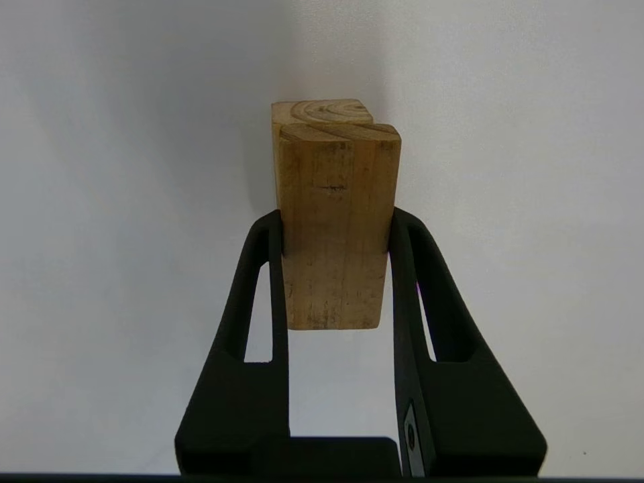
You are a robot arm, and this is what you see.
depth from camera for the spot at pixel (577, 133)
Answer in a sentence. Its depth is about 18.3 cm.
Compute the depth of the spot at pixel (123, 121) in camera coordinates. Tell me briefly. Depth: 16.1 cm.
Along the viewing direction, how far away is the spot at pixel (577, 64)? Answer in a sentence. It's roughly 17.0 cm from the lens.
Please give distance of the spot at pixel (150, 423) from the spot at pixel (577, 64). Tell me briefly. approx 26.2 cm
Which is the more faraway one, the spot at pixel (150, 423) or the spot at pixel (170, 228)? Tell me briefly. The spot at pixel (150, 423), by depth.
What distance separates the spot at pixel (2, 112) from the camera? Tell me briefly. Around 15.3 cm.
